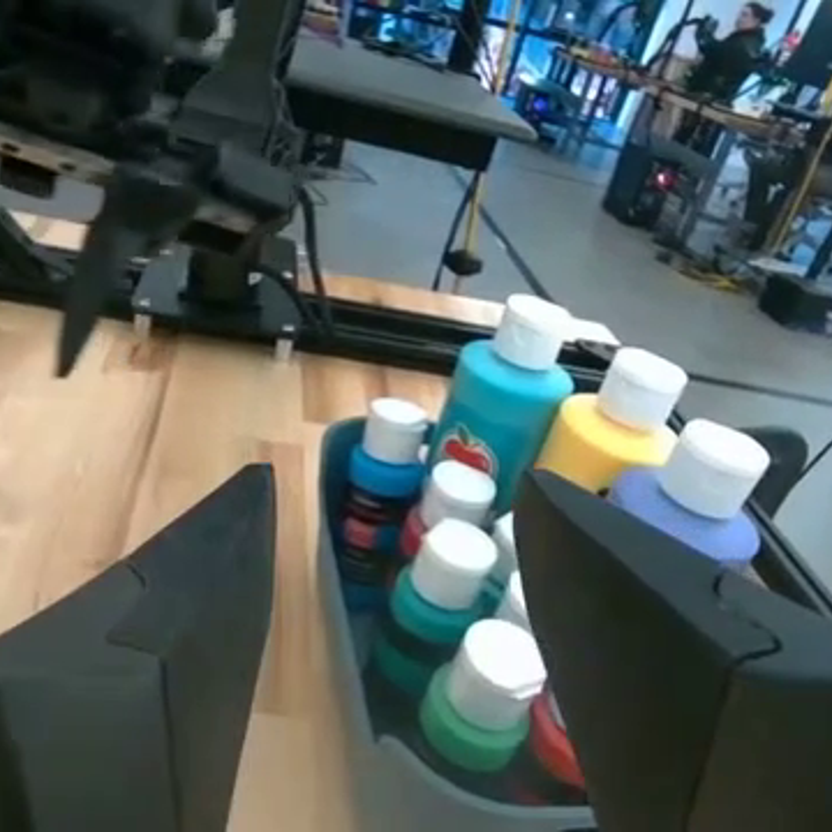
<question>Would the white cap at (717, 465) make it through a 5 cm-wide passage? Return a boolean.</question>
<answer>True</answer>
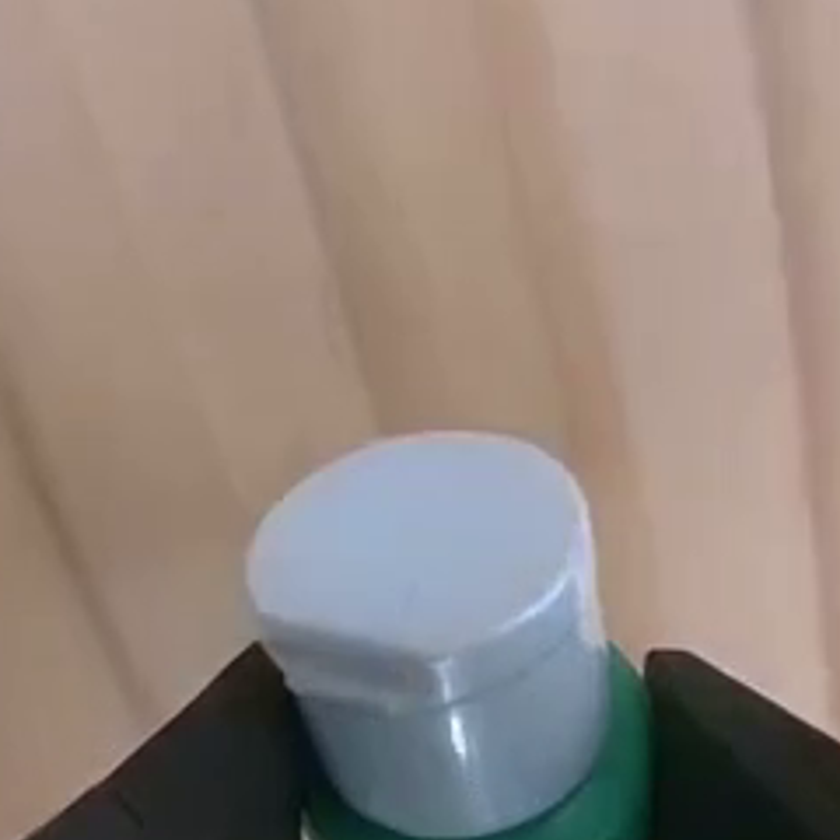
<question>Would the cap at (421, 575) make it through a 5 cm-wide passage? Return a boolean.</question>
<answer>True</answer>
